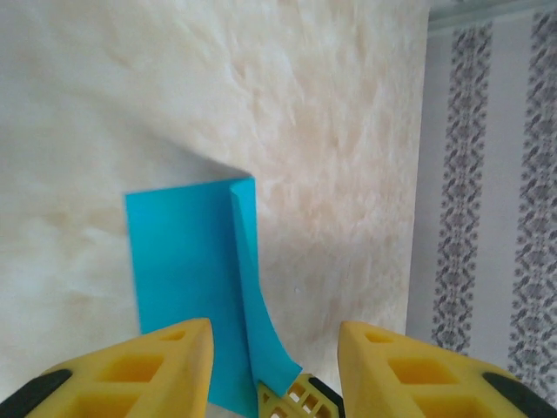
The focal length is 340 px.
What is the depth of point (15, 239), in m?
0.126
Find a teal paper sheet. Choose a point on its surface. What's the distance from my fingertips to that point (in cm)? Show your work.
Where the fingertips would meet: pixel (275, 336), depth ≈ 9.4 cm
Teal paper sheet: pixel (192, 232), depth ≈ 19.8 cm
Ahead = object depth − fingertip depth = 19.8 − 9.4 = 10.4 cm
Right of the fingertips ≈ -4.7 cm
Down from the fingertips ≈ -2.2 cm
Distance = √(ahead² + right² + down²) = √(10.4² + (-4.7)² + (-2.2)²) = 11.6 cm
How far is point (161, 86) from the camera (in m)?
0.175
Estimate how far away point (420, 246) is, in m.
0.722
